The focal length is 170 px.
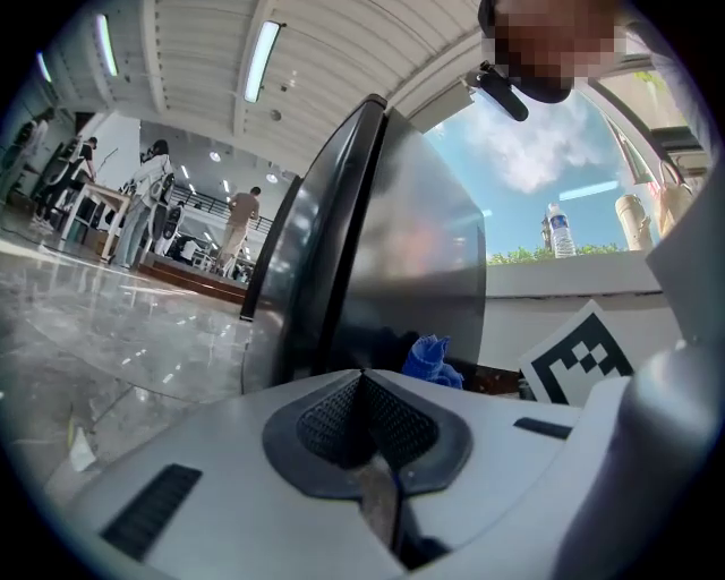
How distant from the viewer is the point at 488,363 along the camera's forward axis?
15.11 inches

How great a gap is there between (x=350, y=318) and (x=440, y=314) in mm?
138

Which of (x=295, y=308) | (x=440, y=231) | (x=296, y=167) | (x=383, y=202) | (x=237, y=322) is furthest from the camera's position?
(x=296, y=167)

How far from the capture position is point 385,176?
0.555ft

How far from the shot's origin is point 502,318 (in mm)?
395

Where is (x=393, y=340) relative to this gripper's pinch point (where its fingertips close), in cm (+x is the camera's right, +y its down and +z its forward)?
(2.5, 0.0, 5.6)

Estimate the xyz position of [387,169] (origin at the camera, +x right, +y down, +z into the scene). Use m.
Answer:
(0.031, -0.136, 0.172)

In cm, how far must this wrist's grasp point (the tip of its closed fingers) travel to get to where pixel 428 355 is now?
8.7

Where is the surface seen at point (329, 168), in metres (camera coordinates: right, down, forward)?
(-0.035, -0.130, 0.163)

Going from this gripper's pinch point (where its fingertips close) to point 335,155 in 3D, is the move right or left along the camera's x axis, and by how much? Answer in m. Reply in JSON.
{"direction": "left", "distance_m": 0.035}

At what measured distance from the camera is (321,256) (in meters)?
0.127

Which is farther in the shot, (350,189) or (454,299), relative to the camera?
(454,299)

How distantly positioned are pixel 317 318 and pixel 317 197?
0.371 ft

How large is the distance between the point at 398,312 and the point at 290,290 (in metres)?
0.105

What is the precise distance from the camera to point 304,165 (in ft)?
9.421

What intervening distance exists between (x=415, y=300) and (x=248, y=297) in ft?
3.282

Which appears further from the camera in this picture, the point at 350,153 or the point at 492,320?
the point at 492,320

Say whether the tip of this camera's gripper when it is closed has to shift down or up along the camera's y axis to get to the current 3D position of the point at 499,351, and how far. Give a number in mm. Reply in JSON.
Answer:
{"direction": "down", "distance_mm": 121}

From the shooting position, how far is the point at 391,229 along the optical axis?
0.170 m

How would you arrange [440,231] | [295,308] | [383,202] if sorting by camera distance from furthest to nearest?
[440,231]
[383,202]
[295,308]

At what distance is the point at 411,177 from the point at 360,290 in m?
0.170

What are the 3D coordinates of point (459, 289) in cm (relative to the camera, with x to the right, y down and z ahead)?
(15.7, 0.3, 25.1)

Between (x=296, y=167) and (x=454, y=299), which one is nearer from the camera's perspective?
(x=454, y=299)

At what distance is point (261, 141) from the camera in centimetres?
233.6

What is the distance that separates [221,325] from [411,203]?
832 mm

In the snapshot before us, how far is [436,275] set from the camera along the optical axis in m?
0.214

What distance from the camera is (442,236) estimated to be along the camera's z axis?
0.751ft
